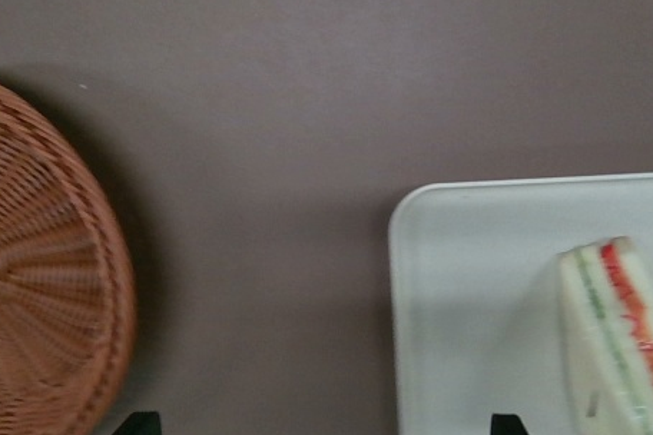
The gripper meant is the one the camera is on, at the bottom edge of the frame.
How far is it from the fingertips to the round reddish-brown basket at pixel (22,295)? Tell me briefly.
336 mm in a straight line.

